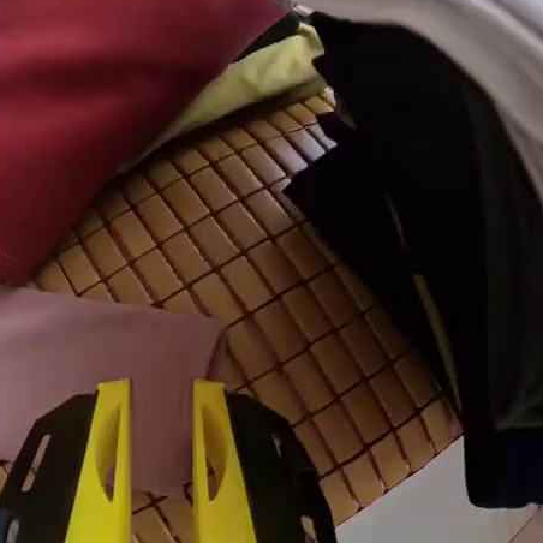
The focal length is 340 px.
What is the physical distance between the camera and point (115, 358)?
198 millimetres

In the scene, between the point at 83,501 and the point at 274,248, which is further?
the point at 274,248

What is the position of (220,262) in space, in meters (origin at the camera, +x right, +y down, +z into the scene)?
(-0.034, -0.006, 0.231)

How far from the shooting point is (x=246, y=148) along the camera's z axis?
26.7cm

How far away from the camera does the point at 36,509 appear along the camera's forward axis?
1.81 inches

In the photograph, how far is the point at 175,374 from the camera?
0.201 metres

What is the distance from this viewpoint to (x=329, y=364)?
0.218 meters

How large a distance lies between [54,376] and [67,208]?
11.4 centimetres

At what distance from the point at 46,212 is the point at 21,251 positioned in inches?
1.23

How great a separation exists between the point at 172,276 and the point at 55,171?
0.101 metres

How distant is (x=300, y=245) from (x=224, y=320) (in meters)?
0.075

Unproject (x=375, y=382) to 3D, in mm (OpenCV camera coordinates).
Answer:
(72, 69, 219)

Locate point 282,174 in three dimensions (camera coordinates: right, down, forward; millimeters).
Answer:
(11, -73, 262)

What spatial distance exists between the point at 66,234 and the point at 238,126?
15.9 cm

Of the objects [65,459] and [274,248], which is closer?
[65,459]

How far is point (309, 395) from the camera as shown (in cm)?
20.9

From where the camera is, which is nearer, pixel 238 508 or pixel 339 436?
pixel 238 508

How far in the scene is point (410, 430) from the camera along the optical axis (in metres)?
0.212

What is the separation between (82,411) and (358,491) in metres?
0.192

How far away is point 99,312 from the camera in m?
0.206

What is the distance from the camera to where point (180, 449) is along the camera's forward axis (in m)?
0.184
